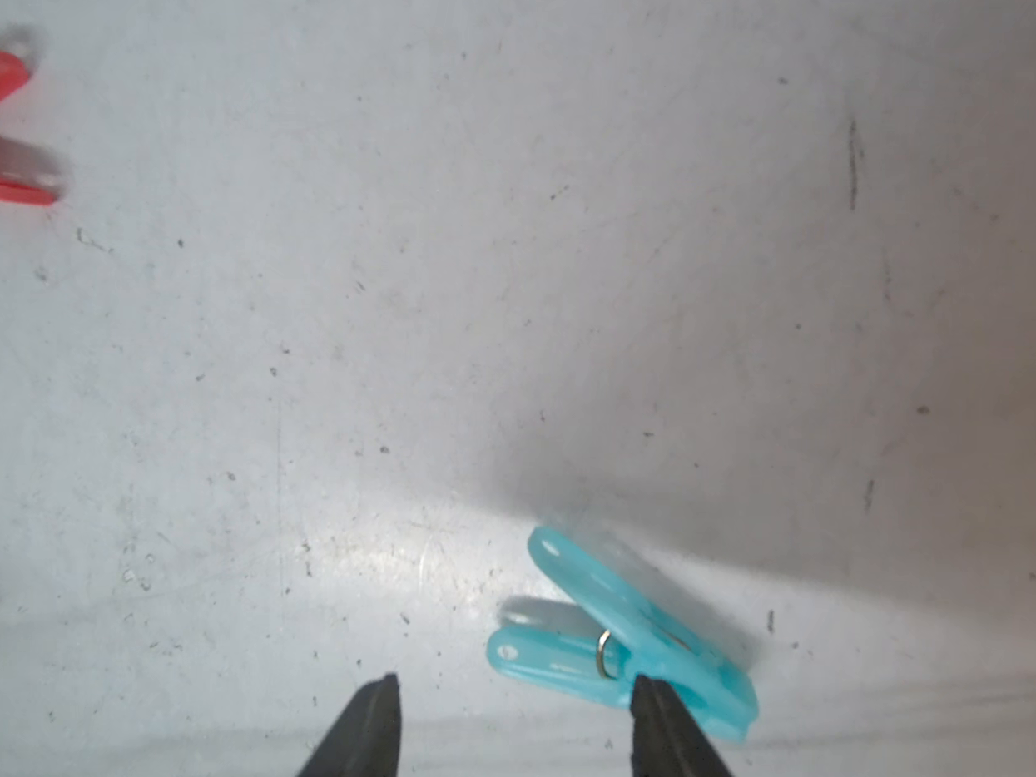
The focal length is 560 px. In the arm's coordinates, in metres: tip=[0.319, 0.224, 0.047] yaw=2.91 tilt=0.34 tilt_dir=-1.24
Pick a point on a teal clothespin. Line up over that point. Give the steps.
Teal clothespin: at (636, 647)
Where the gripper would land: (549, 606)
Gap right in the picture: about 0.020 m
Gap up in the picture: about -0.003 m
Picture right, in the arm's axes = (cos(yaw), sin(yaw)) = (cos(2.91), sin(2.91)) = (-0.973, 0.230)
Picture up, in the arm's axes = (-sin(yaw), cos(yaw)) = (-0.230, -0.973)
Move = gap right * picture right + gap up * picture up = 0.020 * (-0.973, 0.230) + (-0.003) * (-0.230, -0.973) = (-0.019, 0.008) m
Target = tip + move = (0.319, 0.224) + (-0.019, 0.008) = (0.300, 0.232) m
Distance to move = sqrt((-0.019)^2 + 0.008^2) = 0.021 m
Already lined up (within 0.02 m)? 0.021 >= 0.02, so no
